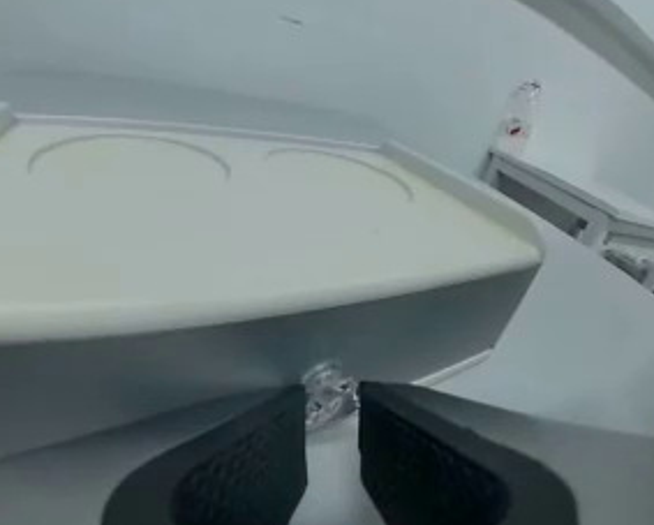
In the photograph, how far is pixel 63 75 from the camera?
0.710 meters

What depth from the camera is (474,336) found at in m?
0.150

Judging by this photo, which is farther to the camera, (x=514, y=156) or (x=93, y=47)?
(x=514, y=156)

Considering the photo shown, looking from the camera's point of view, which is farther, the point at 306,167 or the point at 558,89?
the point at 558,89

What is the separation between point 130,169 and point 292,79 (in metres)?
0.992

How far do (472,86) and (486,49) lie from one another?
5.69 inches

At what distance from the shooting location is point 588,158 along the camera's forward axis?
4.698ft

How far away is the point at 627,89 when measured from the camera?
4.134 ft

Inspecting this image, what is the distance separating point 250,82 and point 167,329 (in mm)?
1038

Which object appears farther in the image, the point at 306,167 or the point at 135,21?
the point at 135,21

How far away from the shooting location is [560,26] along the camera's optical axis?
40.35 inches

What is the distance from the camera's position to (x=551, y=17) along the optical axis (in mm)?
998

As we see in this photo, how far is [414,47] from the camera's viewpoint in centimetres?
98.6

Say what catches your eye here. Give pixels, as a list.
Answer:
- small clear knob (329,392)

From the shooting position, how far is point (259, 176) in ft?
0.452

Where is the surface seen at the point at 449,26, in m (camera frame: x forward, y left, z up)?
(0.964, -0.406, 0.781)

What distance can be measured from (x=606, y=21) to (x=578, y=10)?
195mm

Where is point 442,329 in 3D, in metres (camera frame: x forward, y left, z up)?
(0.136, -0.046, -0.028)
